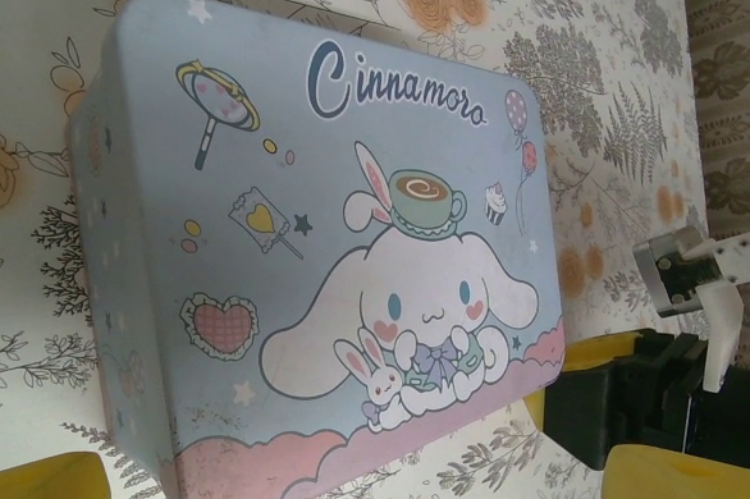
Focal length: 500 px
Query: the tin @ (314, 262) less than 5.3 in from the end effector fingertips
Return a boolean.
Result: true
